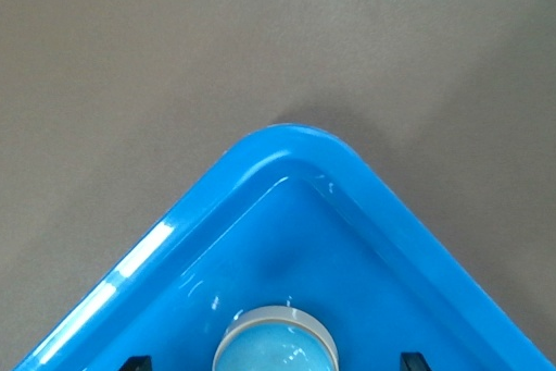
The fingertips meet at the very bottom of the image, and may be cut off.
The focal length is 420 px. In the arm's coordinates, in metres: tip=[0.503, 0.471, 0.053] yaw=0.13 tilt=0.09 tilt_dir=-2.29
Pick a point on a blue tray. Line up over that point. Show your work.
Blue tray: pixel (291, 222)
Spot straight below the gripper: (279, 353)
Gap right in the picture ≈ 0.003 m
Gap up in the picture ≈ 0.046 m
Picture right, in the arm's axes = (cos(yaw), sin(yaw)) = (cos(0.13), sin(0.13)) = (0.992, 0.130)
Picture up, in the arm's axes = (-sin(yaw), cos(yaw)) = (-0.130, 0.992)
Move = gap right × picture right + gap up × picture up = 0.003 × (0.992, 0.130) + 0.046 × (-0.130, 0.992) = (-0.003, 0.046) m
New position = tip + move = (0.503, 0.471) + (-0.003, 0.046) = (0.500, 0.517) m
Length of the move = √((-0.003)² + 0.046²) = 0.046 m
Already lined up (within 0.02 m)? 0.046 ≥ 0.02, so no
